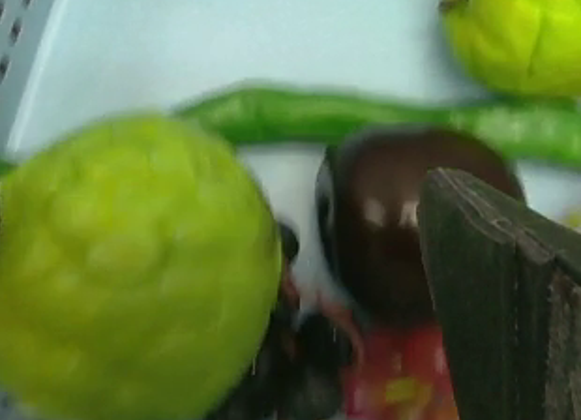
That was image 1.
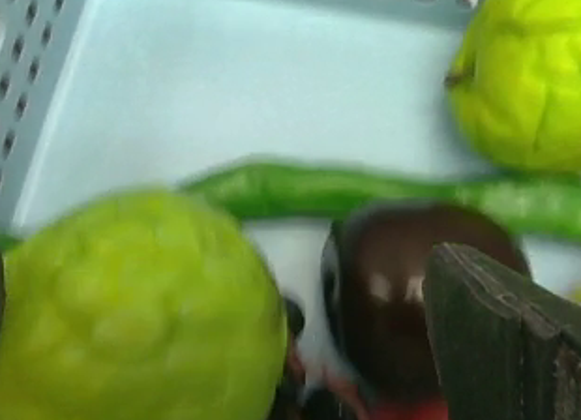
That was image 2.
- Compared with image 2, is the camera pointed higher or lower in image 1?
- lower
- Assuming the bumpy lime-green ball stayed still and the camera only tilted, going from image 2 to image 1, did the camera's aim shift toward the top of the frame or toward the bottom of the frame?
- toward the bottom of the frame
